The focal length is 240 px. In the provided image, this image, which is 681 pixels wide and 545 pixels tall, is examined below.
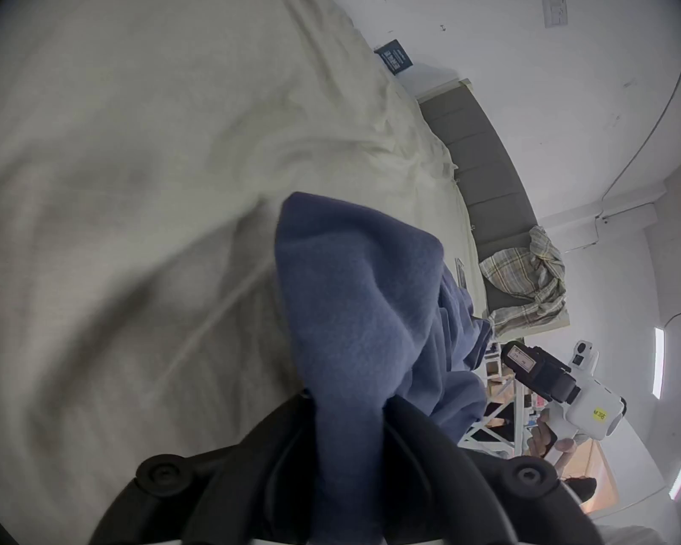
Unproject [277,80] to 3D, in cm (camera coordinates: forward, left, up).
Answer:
(13.8, 4.7, 14.1)

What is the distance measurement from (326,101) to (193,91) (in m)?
0.141

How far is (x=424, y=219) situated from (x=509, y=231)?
58.6 cm

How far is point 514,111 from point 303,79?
5.440 feet

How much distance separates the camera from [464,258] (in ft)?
2.144

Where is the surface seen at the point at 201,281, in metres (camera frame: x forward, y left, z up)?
(0.084, 0.054, -0.003)

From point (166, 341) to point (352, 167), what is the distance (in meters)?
0.197

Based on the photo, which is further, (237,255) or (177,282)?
(237,255)

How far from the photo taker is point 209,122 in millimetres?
90

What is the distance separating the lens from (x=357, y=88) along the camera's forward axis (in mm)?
272

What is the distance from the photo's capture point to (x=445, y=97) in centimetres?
90.2

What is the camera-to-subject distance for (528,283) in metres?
0.660

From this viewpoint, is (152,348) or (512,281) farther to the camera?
(512,281)

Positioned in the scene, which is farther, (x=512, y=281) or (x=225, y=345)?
(x=512, y=281)

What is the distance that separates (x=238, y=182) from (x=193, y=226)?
32 mm

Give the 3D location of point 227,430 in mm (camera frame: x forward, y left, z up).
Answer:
(78, 46, -64)

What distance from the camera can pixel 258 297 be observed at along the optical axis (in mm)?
106

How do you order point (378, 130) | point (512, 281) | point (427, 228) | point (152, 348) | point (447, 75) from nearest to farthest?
point (152, 348) → point (378, 130) → point (427, 228) → point (512, 281) → point (447, 75)

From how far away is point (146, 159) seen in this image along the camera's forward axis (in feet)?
0.216

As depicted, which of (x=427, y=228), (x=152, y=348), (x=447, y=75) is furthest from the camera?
(x=447, y=75)

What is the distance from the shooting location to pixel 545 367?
21.2 cm

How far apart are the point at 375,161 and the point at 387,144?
7.0 centimetres

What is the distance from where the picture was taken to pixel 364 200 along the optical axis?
8.44 inches
